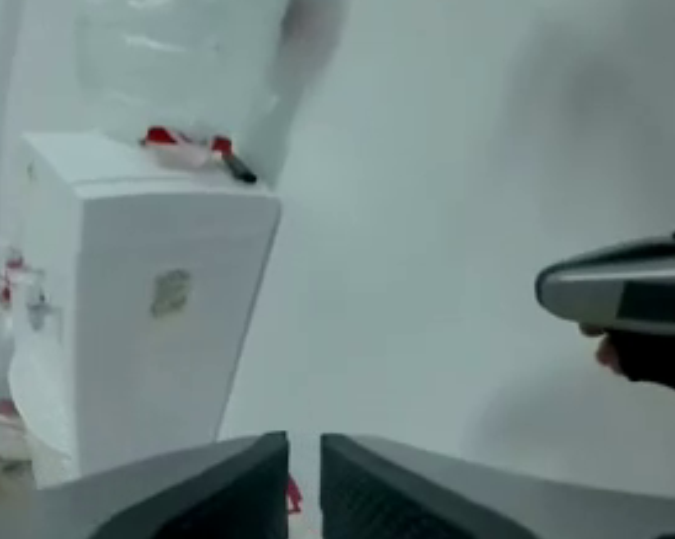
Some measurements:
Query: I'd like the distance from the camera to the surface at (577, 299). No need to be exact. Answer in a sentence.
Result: The camera sees the surface at (577, 299) at a depth of 0.17 metres.
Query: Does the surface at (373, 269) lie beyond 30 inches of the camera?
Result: No.
